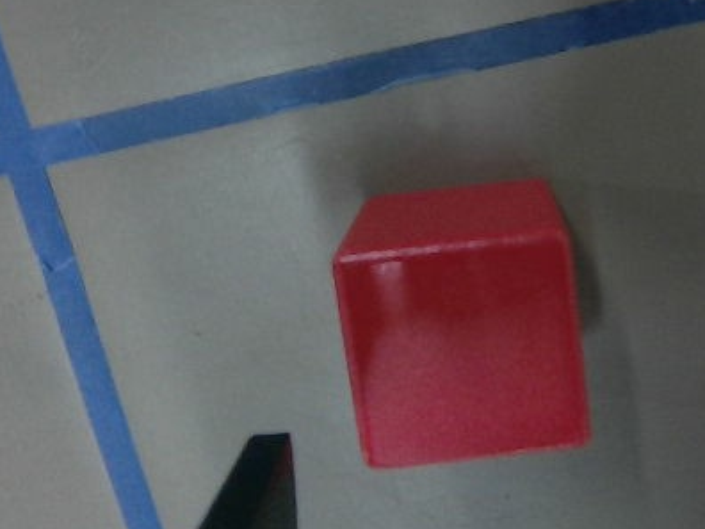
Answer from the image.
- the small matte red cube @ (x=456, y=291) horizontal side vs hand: Left
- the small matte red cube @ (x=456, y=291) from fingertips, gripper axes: 1.6 cm to the left; 2.8 cm up; 1.2 cm forward
